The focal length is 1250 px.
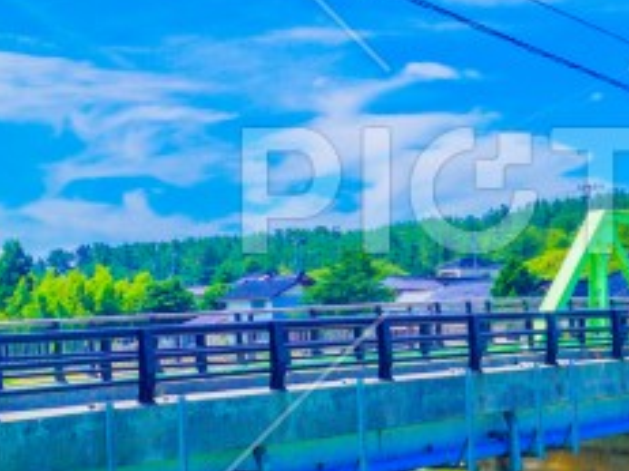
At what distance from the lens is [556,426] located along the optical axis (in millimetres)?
18644

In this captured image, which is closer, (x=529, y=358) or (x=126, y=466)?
(x=126, y=466)

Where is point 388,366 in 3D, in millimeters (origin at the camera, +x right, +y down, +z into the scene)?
(939, 1644, 15768)

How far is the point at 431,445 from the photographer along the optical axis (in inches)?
648

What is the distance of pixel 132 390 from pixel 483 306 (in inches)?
513

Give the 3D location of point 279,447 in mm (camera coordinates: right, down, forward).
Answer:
(-361, 2360, 14185)

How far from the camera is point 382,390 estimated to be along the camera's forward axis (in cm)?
1529

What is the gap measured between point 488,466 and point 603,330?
4.18 metres

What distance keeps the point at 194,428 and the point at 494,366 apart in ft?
23.9

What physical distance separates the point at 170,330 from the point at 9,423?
2.34 m

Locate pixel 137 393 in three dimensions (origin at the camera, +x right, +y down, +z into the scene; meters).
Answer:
(-1.82, 1.66, 13.66)

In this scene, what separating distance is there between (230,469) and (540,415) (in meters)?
5.89

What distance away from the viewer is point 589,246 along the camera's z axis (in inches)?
1019

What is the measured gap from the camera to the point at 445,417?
53.4ft

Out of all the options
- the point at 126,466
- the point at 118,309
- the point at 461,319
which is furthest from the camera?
the point at 118,309

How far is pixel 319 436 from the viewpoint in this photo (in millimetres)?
14452

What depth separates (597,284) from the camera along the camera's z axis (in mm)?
26427

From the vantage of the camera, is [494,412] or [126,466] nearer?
[126,466]

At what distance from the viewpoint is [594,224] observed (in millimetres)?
25857

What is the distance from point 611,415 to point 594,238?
679 centimetres

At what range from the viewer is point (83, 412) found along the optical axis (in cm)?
1220

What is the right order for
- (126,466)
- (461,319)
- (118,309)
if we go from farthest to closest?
1. (118,309)
2. (461,319)
3. (126,466)

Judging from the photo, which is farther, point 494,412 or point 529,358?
point 529,358
